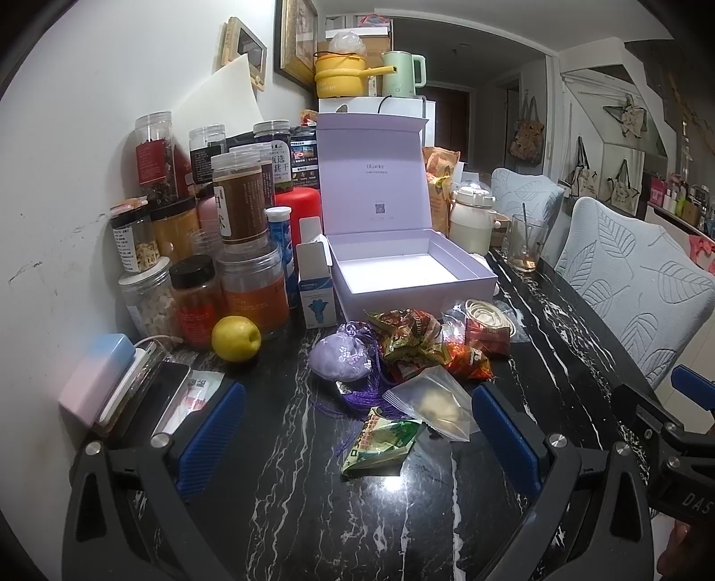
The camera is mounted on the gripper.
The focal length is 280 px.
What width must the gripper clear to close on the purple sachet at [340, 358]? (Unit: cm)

Just about 5.9 cm.

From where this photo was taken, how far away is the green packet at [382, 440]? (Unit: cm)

I'd estimate 20.4 cm.

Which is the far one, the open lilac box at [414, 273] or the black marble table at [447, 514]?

It's the open lilac box.

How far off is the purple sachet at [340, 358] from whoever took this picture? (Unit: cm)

I'd say 26.6 cm.

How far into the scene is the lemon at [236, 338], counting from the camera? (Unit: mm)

The depth is 275 mm.

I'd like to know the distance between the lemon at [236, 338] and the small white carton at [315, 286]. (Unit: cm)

It comes to 11.2 cm.

